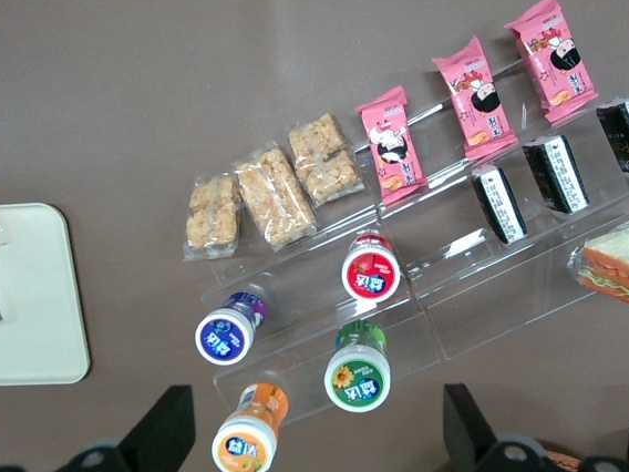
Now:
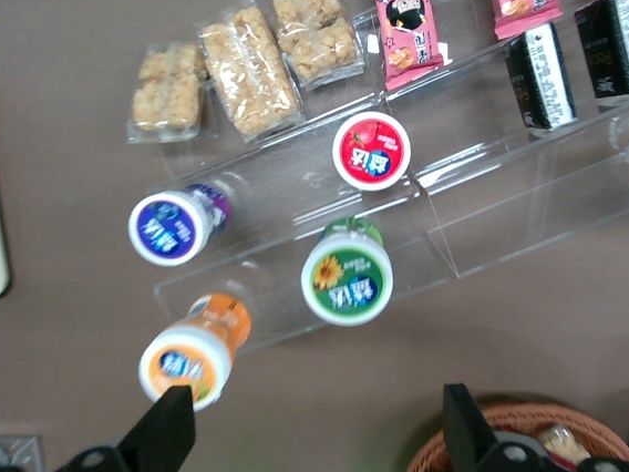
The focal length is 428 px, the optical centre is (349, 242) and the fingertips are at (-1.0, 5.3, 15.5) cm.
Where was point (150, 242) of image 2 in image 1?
[210, 348]
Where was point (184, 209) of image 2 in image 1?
[235, 324]
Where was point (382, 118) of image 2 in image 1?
[377, 250]
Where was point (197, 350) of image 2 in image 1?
[252, 436]
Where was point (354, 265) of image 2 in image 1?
[361, 371]
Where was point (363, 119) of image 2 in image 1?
[363, 252]
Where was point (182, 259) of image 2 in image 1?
[234, 360]
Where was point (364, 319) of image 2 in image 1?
[372, 407]
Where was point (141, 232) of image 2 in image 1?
[203, 341]
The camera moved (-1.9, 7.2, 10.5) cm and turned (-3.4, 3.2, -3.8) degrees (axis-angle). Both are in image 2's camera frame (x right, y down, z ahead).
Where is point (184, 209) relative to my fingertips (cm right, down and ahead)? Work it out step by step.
Match in image 1: (235, 324)
Lens distortion: small
Without the rotation = (235, 324) rotated by (3.4, -3.2, 3.8) degrees = (206, 291)
Disparity in y = 291 - 209 = 82 px
Pixels from centre = 291 - 242 = 49 px
Depth = (focal length · move down - pixels from centre · move ahead) / disparity = (428 · 7.2 - 49 · 10.5) / 82 = (3081.6 - 514.5) / 82 = 2567.1 / 82 = 31.3 cm
Right of the camera = (x - centre x) · depth / focal length = (184 - 349) · 31.3 / 428 = -12.1 cm
Down from the camera = (y - centre y) · depth / focal length = (209 - 242) · 31.3 / 428 = -2.4 cm
From the fingertips = (right, down, depth) - fingertips = (-12.1, -2.4, 31.3) - (-1.0, 5.3, 15.5) = (-11.1, -7.7, 15.8) cm
Between the fingers? no
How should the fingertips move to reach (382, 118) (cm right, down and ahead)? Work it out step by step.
Match in image 1: (377, 250)
Lens distortion: small
Without the rotation = (377, 250) rotated by (3.4, -3.2, 3.8) degrees = (353, 226)
Disparity in y = 226 - 118 = 108 px
Pixels from centre = 226 - 242 = -16 px
Depth = (focal length · move down - pixels from centre · move ahead) / disparity = (428 · 7.2 - (-16) · 10.5) / 108 = (3081.6 - (-168)) / 108 = 3249.6 / 108 = 30.1 cm
Right of the camera = (x - centre x) · depth / focal length = (382 - 349) · 30.1 / 428 = 2.3 cm
Down from the camera = (y - centre y) · depth / focal length = (118 - 242) · 30.1 / 428 = -8.7 cm
From the fingertips = (right, down, depth) - fingertips = (2.3, -8.7, 30.1) - (-1.0, 5.3, 15.5) = (3.3, -14.0, 14.6) cm
Between the fingers? no
